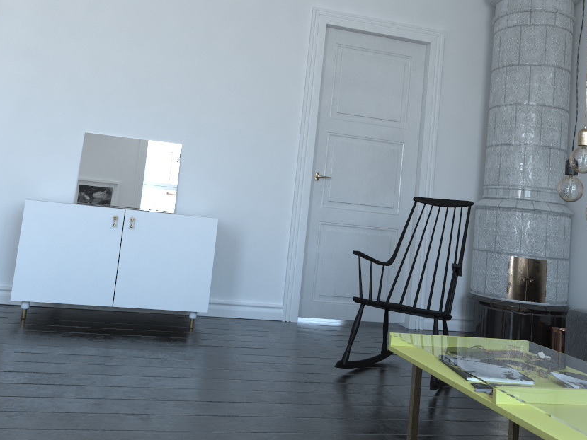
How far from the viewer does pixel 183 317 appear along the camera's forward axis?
4.55 m

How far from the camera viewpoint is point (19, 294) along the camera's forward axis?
12.6ft

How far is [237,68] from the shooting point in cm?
471

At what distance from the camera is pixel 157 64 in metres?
4.55

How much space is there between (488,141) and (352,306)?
5.64 feet

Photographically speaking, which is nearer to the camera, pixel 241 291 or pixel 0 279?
pixel 0 279

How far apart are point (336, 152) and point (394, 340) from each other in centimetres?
274

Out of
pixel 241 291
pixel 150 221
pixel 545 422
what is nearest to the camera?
pixel 545 422

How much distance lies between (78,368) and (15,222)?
1.77 metres

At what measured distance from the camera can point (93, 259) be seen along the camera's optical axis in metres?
3.95

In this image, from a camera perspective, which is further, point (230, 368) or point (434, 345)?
point (434, 345)

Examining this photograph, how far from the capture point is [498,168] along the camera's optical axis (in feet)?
15.9

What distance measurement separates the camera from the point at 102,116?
4462 mm

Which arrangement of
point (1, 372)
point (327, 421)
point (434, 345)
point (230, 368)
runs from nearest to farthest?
point (327, 421) < point (1, 372) < point (230, 368) < point (434, 345)

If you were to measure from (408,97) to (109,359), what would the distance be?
320cm

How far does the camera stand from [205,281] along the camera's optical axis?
4.15 m

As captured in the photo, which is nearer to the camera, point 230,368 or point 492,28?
point 230,368

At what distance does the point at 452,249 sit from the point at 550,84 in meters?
1.53

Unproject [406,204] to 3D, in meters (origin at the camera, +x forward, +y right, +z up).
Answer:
(5.17, 0.93, 0.13)

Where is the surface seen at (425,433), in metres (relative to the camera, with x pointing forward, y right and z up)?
(2.62, 0.53, -0.84)

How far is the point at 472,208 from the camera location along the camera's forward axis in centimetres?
528

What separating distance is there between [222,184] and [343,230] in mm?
1048

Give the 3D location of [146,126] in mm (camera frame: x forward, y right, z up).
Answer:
(4548, -1089, 691)
